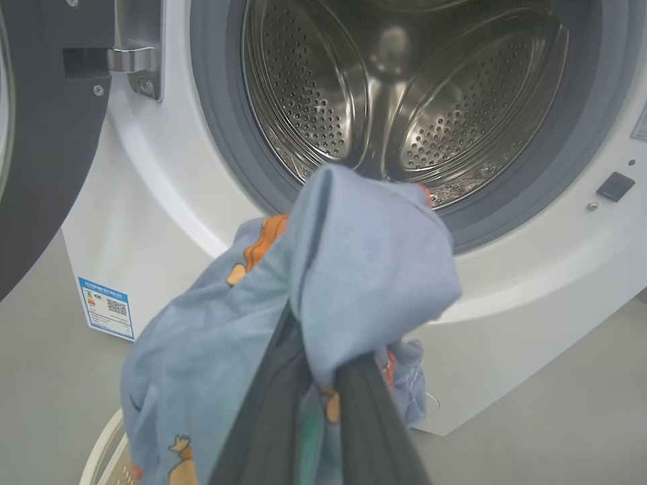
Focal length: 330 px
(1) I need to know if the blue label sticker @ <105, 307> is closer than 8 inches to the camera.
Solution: no
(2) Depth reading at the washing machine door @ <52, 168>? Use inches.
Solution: roughly 8.3 inches
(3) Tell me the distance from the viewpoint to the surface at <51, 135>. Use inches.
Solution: roughly 7.9 inches
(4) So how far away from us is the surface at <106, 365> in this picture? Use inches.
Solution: roughly 18.3 inches
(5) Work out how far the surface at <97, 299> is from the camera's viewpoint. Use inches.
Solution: roughly 16.9 inches
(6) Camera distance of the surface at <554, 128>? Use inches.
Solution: roughly 10.1 inches
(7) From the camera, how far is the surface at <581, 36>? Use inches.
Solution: roughly 8.6 inches
